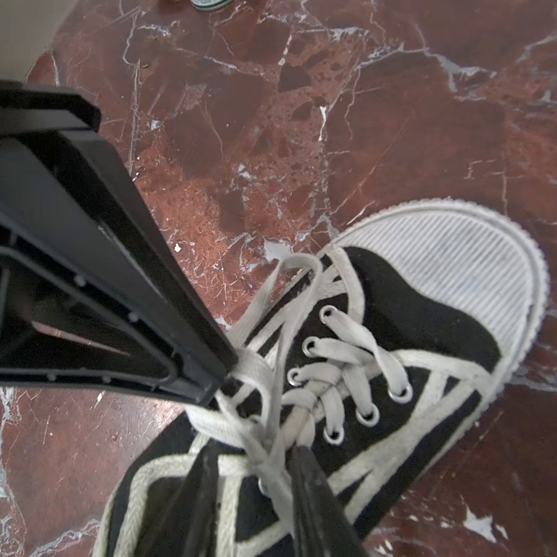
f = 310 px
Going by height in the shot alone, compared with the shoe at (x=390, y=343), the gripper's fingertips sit lower.
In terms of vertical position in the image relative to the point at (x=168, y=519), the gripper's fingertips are further up.
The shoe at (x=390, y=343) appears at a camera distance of 13.1 centimetres.
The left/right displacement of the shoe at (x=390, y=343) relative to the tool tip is 6.0 centimetres to the right.
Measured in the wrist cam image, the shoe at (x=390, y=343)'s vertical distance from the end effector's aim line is 0.7 centimetres up.
